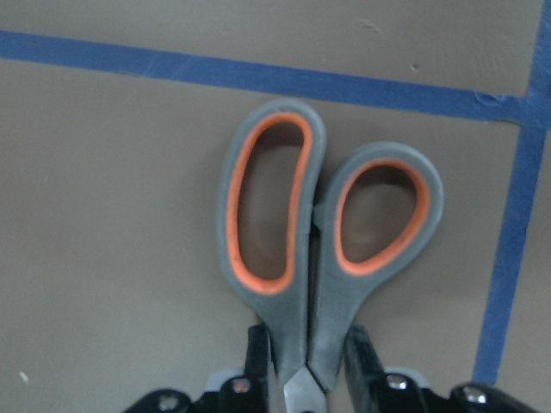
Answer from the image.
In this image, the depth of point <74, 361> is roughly 6.3 inches.
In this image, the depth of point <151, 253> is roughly 6.1 inches.
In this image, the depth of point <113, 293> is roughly 6.2 inches.
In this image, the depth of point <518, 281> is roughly 5.9 inches.
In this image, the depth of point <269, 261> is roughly 5.9 inches.
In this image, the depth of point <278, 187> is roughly 5.8 inches.
